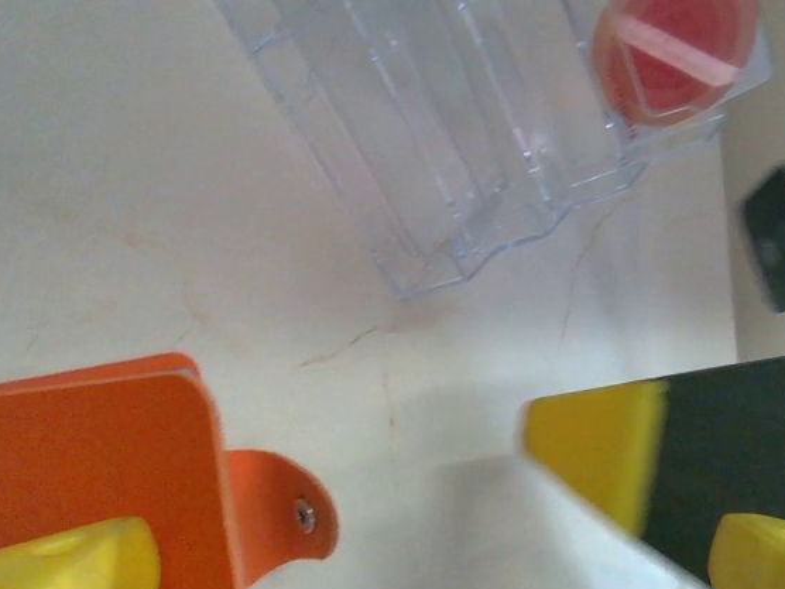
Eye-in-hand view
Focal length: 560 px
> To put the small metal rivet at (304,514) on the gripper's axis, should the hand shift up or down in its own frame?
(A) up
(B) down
B
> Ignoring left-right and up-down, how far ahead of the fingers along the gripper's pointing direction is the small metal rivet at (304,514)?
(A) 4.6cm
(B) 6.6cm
A
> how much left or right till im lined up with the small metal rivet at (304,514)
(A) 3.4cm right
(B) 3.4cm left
B
